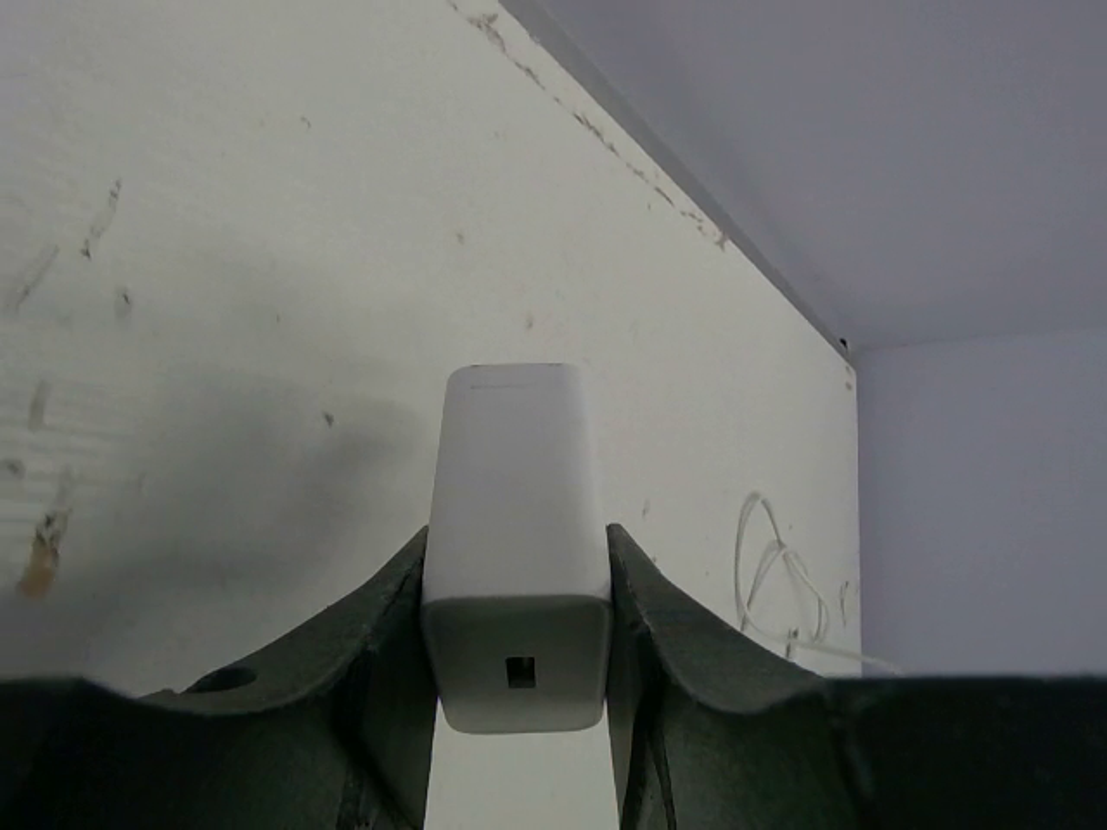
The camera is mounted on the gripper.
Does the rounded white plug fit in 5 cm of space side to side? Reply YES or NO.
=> YES
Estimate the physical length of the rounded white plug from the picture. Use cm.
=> 7.0 cm
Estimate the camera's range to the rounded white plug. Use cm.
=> 11.5 cm
